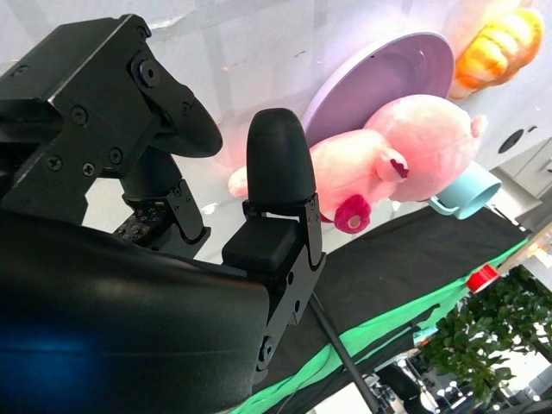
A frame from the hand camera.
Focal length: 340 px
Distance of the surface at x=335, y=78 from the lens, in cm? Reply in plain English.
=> About 28.1 cm from the camera.
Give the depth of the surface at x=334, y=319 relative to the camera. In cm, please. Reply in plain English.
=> I'd say 85.5 cm.
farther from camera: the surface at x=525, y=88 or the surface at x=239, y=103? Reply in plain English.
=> The surface at x=525, y=88, I'd say.
